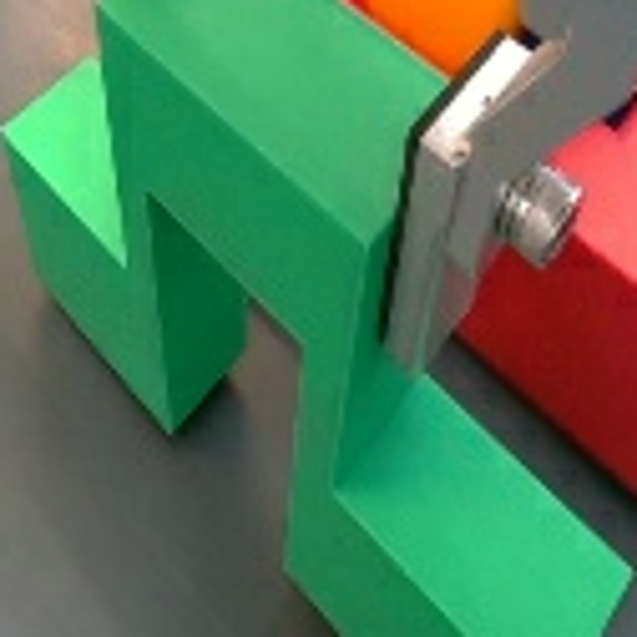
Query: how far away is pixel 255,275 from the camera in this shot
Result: 5.7 in, roughly.
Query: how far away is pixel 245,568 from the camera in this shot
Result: 8.0 in, roughly.
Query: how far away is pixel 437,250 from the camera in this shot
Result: 4.7 in, roughly.
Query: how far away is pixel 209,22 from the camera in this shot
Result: 5.5 in, roughly.
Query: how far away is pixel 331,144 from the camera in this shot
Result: 5.0 in, roughly.
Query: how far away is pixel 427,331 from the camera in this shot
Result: 5.2 in, roughly.
